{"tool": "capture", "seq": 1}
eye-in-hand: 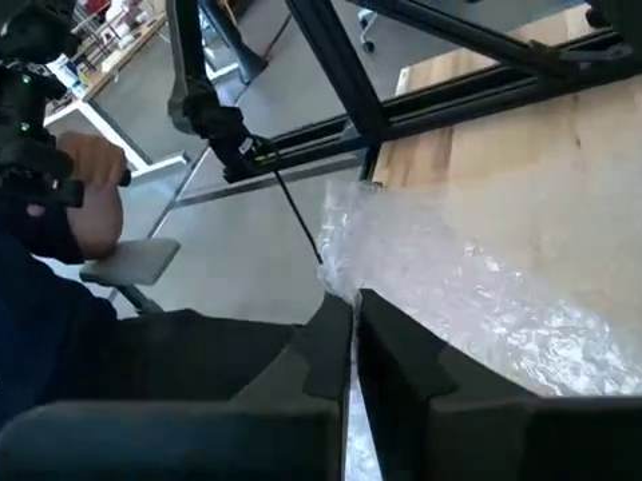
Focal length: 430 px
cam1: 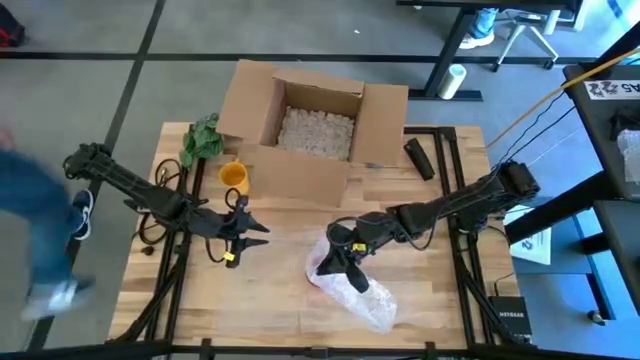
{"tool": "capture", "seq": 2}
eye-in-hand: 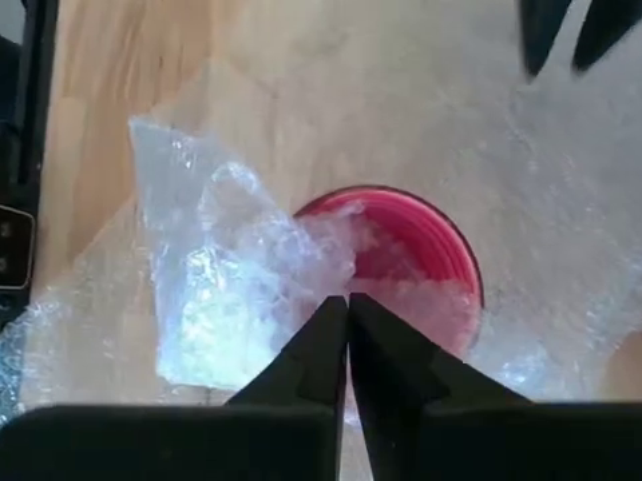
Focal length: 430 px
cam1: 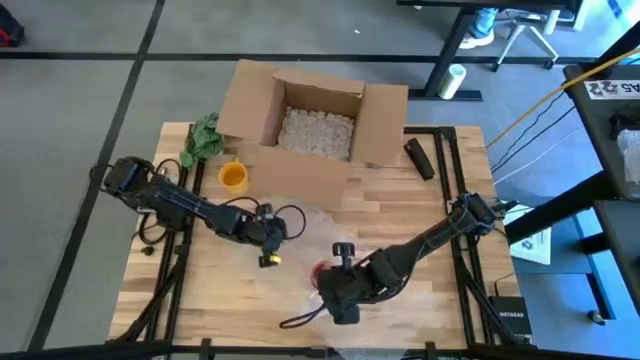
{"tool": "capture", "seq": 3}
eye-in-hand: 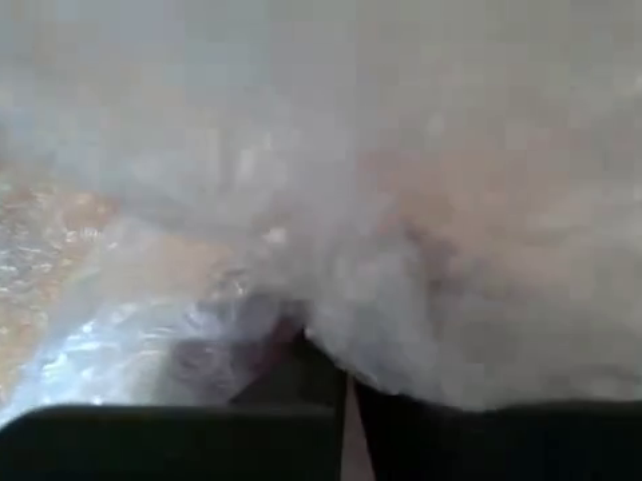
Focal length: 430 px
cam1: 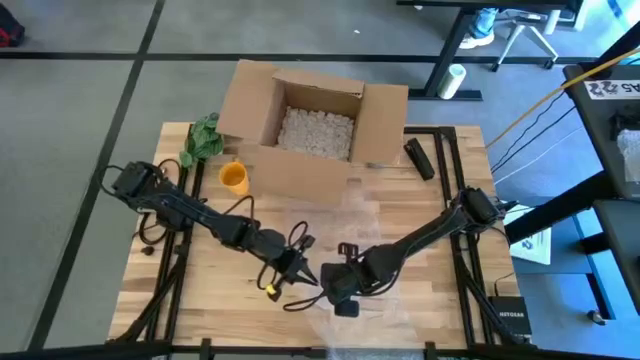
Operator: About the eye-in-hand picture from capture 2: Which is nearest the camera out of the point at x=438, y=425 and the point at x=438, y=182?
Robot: point at x=438, y=425
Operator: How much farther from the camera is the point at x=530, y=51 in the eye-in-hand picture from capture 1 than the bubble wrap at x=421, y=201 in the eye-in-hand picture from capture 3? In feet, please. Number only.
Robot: 0.9
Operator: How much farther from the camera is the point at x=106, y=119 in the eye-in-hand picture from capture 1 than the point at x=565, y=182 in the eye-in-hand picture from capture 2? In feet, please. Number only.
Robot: 8.2
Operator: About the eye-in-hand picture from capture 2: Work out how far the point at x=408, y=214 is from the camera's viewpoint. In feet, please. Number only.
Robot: 0.6
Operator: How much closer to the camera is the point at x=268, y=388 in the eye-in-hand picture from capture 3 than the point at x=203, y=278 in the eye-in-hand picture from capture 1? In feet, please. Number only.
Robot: 6.4
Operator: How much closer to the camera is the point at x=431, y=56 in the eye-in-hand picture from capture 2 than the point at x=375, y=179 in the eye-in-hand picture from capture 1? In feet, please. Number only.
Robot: 0.8
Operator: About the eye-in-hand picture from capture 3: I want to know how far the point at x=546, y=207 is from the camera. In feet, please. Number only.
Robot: 0.6
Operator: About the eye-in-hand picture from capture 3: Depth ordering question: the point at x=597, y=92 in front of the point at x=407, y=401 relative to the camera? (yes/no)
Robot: no
